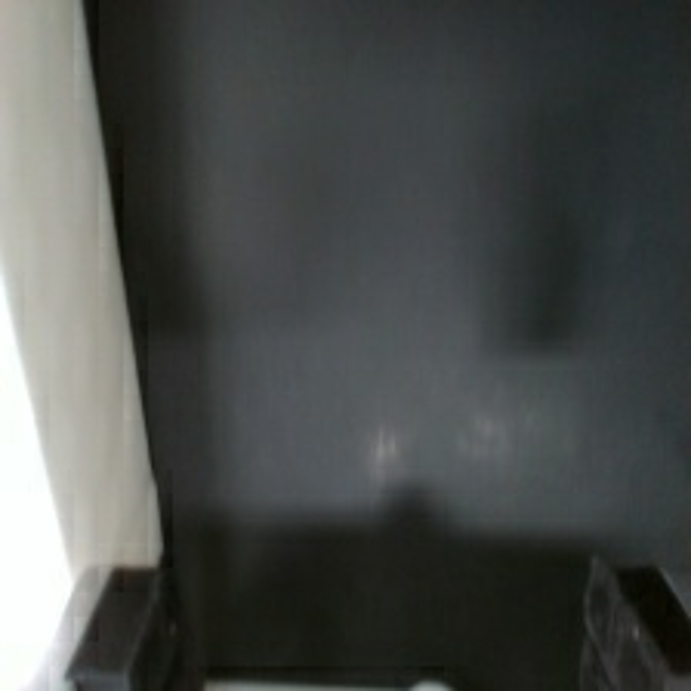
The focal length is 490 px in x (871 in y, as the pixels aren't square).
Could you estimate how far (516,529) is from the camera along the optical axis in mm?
118

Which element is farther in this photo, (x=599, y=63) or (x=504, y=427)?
(x=504, y=427)

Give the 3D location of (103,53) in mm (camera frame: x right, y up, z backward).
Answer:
(-46, 30, -91)

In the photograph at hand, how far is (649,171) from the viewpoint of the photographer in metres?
0.094

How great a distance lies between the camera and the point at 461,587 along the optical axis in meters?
0.123

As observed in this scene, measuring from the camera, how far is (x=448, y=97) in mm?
92

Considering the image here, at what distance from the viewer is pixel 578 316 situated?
4.05 inches

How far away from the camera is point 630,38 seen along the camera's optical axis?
0.289 feet

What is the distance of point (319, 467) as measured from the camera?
0.115m

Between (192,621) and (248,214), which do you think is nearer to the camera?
(248,214)

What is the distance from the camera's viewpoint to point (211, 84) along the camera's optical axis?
9.2 cm

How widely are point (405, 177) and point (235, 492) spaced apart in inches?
2.30

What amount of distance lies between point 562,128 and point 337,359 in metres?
0.052

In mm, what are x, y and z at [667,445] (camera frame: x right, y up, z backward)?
(72, -13, -111)

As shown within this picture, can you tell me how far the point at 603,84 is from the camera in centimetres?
9.0

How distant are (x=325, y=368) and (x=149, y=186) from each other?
0.042 metres

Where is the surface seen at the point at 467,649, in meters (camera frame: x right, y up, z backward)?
(0.031, -0.046, -0.129)

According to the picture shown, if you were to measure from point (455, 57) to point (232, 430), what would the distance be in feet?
0.216

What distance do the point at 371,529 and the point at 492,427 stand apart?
3.2cm

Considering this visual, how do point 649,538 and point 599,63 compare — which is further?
point 649,538
